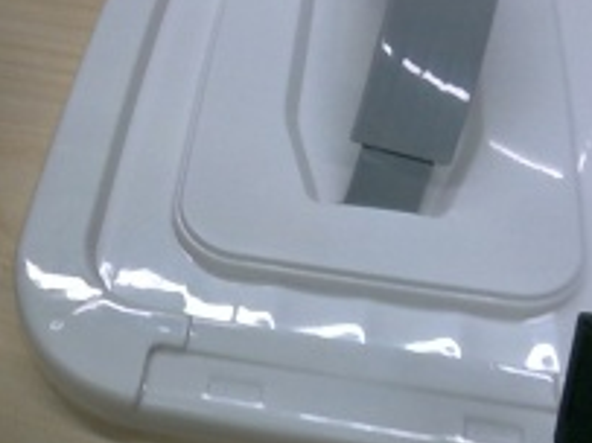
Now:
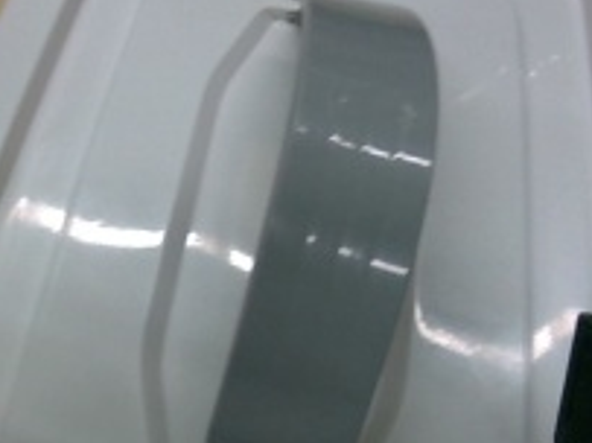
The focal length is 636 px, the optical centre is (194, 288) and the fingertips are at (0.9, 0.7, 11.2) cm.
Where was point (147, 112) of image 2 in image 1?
out of view
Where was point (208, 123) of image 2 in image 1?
out of view
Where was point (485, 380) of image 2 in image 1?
[540, 123]
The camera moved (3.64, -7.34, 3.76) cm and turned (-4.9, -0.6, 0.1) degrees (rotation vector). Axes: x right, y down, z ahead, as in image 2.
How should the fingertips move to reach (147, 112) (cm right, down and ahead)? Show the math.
Match in image 1: out of view, so can't triangulate
Depth ≈ 15.8 cm
Right of the camera = (x - centre x) * depth / focal length = (147 - 194) * 15.8 / 636 = -1.2 cm
Down from the camera = (y - centre y) * depth / focal length = (112 - 288) * 15.8 / 636 = -4.4 cm
Offset = (right, down, depth) - fingertips = (-1.2, -4.4, 15.8) - (0.9, 0.7, 11.2) = (-2.1, -5.1, 4.6) cm
Would closing now pinch that exact spot? no
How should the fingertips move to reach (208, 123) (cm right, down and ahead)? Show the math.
Match in image 1: out of view, so can't triangulate
Depth ≈ 15.5 cm
Right of the camera = (x - centre x) * depth / focal length = (208 - 194) * 15.5 / 636 = 0.3 cm
Down from the camera = (y - centre y) * depth / focal length = (123 - 288) * 15.5 / 636 = -4.0 cm
Offset = (right, down, depth) - fingertips = (0.3, -4.0, 15.5) - (0.9, 0.7, 11.2) = (-0.6, -4.7, 4.3) cm
Would closing now pinch that exact spot? no
